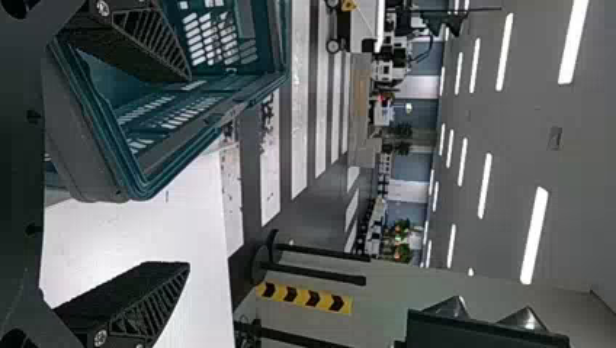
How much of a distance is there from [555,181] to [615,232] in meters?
1.04

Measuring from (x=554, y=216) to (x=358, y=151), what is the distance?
153.03 inches

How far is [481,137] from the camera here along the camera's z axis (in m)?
6.47

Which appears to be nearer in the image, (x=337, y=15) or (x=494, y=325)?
(x=494, y=325)

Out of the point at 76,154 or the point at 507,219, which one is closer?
the point at 76,154

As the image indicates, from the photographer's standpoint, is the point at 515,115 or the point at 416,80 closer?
the point at 515,115

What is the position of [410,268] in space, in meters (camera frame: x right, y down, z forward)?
(0.957, 0.905, 2.940)

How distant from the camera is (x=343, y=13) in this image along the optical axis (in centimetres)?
409.1

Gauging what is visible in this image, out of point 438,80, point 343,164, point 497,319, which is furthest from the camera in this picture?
point 438,80

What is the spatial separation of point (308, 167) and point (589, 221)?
2718mm

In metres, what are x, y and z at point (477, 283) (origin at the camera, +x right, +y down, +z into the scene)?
(1.471, 0.968, 2.721)

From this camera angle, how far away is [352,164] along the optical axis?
6.76 metres

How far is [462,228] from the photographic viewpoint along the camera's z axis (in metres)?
7.29

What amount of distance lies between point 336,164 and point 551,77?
3156 millimetres

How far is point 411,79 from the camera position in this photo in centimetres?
1266.6

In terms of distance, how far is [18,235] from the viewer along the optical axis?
113 millimetres

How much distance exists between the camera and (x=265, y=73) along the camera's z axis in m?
0.42

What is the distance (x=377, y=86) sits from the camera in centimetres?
987.4

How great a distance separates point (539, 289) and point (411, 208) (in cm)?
1127.2

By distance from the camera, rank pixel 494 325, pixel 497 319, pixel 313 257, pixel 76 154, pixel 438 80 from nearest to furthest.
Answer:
pixel 76 154, pixel 494 325, pixel 497 319, pixel 313 257, pixel 438 80

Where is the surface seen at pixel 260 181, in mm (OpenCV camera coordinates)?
(-382, 76, 2549)

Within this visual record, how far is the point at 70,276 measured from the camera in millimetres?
321

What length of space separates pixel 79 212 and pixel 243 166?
1934 mm
